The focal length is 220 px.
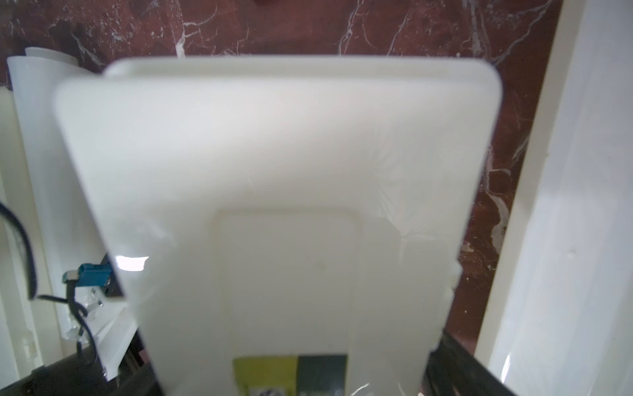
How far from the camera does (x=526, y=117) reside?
191 mm

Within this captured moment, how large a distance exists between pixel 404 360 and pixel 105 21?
421 millimetres

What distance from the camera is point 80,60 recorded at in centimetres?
28.6

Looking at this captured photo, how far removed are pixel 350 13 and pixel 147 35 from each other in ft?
0.770

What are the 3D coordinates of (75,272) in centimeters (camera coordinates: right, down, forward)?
(-21.6, 6.6, 20.3)

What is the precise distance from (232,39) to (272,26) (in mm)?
46

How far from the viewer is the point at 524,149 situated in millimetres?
195

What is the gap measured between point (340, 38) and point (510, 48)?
145 mm

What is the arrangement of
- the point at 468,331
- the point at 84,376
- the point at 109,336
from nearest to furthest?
the point at 84,376 < the point at 109,336 < the point at 468,331

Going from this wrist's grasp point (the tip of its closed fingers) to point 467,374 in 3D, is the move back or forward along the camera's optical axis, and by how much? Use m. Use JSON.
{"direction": "back", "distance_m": 0.039}

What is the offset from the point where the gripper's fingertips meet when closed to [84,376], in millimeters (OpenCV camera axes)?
(-178, 81, 78)

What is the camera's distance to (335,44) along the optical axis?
0.709ft

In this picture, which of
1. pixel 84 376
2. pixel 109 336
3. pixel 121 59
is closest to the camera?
pixel 84 376

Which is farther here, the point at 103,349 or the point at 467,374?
the point at 103,349

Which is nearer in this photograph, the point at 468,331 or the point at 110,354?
the point at 110,354

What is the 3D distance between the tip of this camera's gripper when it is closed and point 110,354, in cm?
20.7

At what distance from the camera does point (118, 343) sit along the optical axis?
191mm

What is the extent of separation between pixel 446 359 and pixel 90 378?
257 millimetres

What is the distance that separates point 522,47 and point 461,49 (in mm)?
46

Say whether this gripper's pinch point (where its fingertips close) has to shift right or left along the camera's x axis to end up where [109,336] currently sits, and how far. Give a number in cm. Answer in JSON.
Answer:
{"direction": "left", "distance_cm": 18.0}

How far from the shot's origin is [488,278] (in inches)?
8.54

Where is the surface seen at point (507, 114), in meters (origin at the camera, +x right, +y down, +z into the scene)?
(0.171, -0.065, 0.194)

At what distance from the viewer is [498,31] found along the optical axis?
0.186 metres

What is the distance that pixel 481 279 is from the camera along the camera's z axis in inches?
8.60

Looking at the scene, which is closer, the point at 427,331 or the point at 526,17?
the point at 427,331

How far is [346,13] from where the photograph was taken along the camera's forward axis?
210mm

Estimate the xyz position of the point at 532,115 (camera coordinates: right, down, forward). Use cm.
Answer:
(19.0, -6.3, 19.0)
